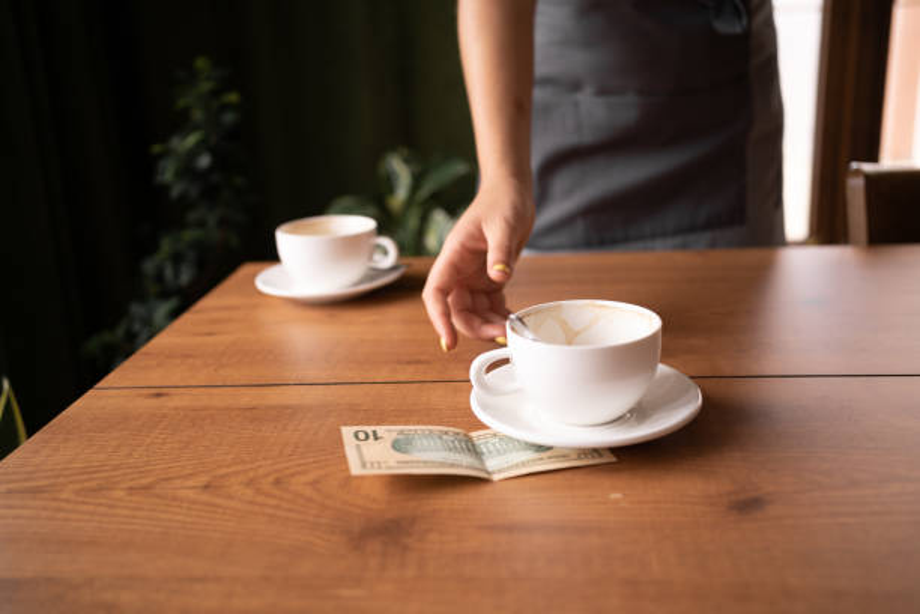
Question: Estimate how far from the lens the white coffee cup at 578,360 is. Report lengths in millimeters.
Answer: 643mm

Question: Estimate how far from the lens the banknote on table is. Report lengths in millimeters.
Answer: 656mm

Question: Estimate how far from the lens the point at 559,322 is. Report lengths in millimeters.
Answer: 732mm

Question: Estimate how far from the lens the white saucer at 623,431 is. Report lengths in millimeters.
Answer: 660mm

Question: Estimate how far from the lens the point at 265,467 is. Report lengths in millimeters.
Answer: 663mm

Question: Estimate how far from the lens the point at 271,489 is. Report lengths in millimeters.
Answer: 638mm

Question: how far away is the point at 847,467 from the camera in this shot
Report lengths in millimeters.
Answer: 637mm

